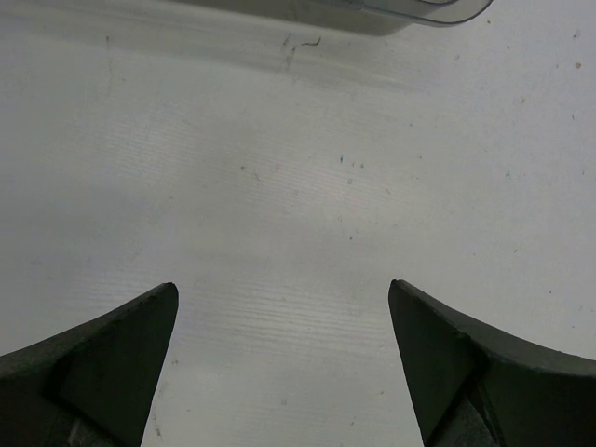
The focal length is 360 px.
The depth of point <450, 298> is 32.0 centimetres.
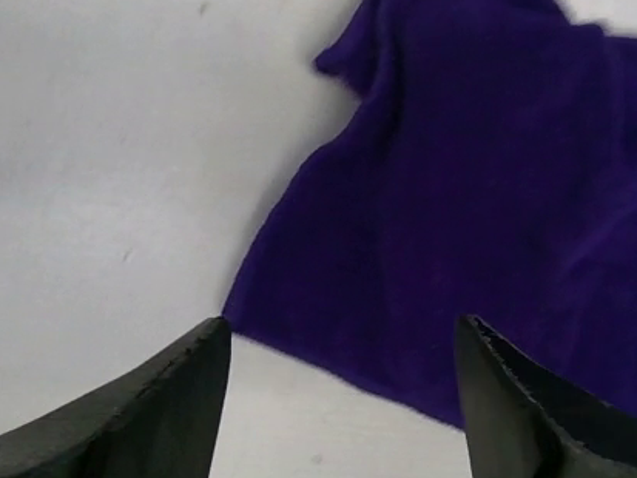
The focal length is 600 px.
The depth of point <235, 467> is 26.7 centimetres.
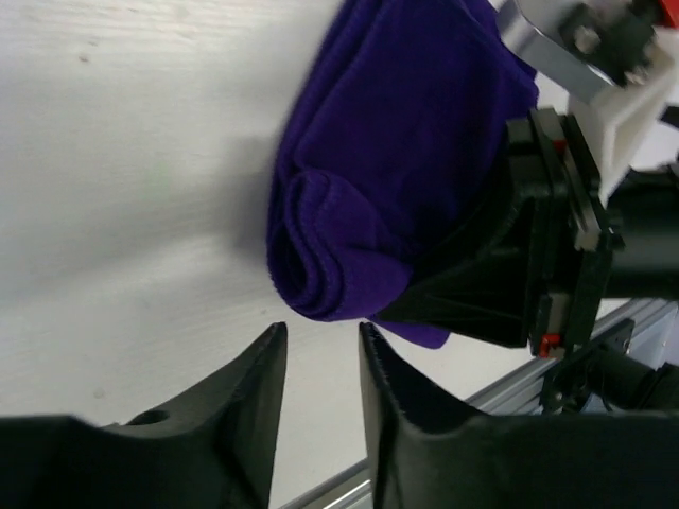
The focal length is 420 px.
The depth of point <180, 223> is 18.6 centimetres.
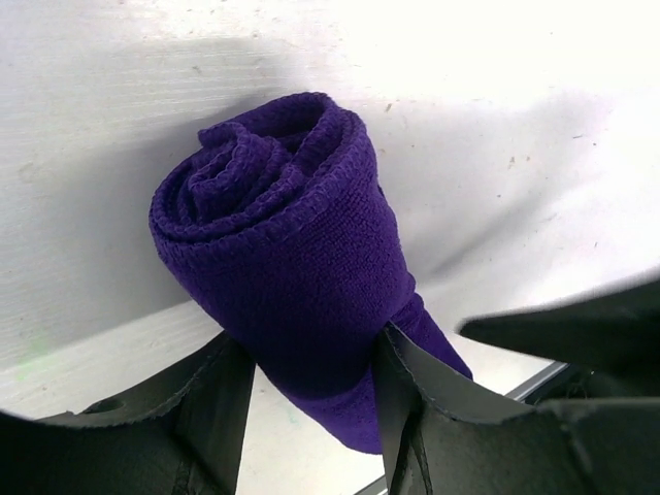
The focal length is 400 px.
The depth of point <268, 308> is 10.6 centimetres.
